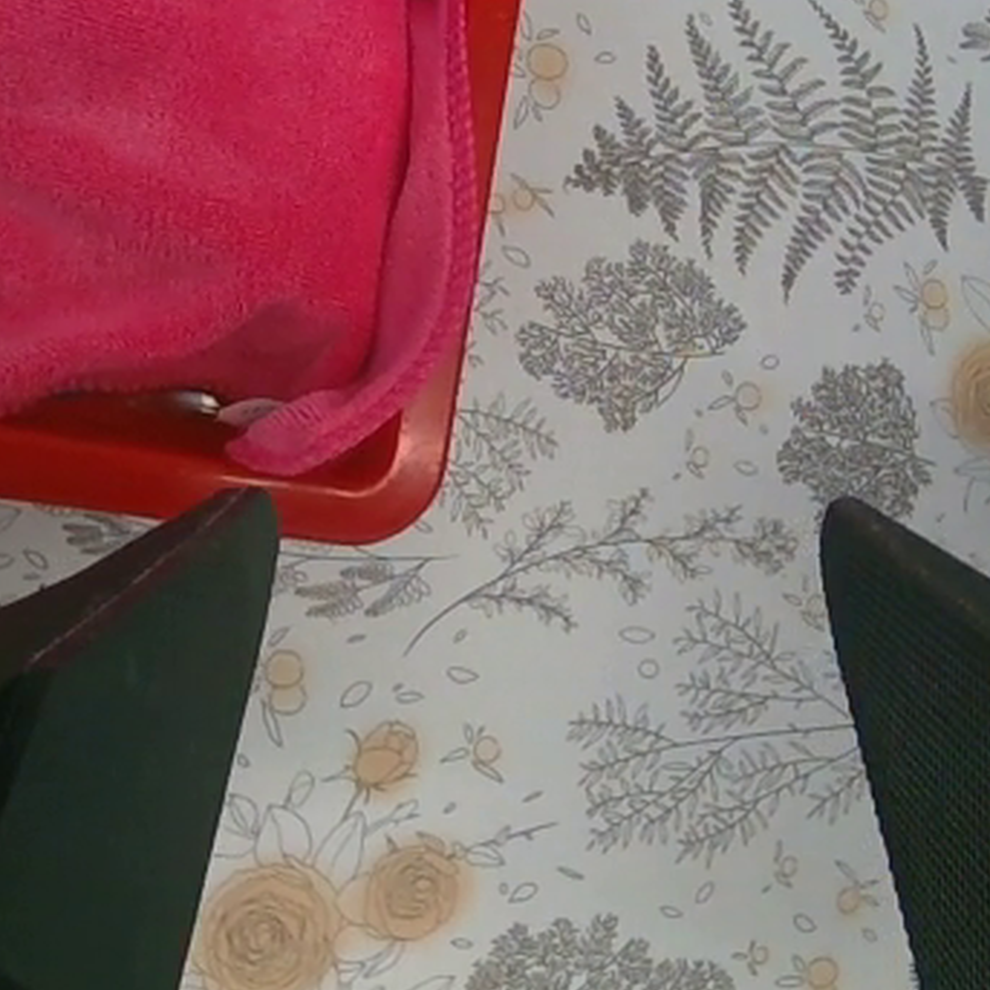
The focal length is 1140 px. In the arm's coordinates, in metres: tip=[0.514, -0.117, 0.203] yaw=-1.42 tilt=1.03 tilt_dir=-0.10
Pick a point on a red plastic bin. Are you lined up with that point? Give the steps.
Red plastic bin: pixel (139, 457)
Where the gripper would land if lowered straight down: (370, 511)
Error right in the image ≈ -0.046 m
Error up in the image ≈ 0.010 m
Image right, in the arm's axes = (cos(yaw), sin(yaw)) = (cos(-1.42), sin(-1.42)) = (0.150, -0.989)
Image up, in the arm's axes = (-sin(yaw), cos(yaw)) = (0.989, 0.150)
Move = error right × image right + error up × image up = -0.046 × (0.150, -0.989) + 0.010 × (0.989, 0.150) = (0.003, 0.047) m
New position = tip + move = (0.514, -0.117) + (0.003, 0.047) = (0.517, -0.070) m
Length of the move = √(0.003² + 0.047²) = 0.047 m
Lined up (within 0.02 m)? 0.047 ≥ 0.02, so no
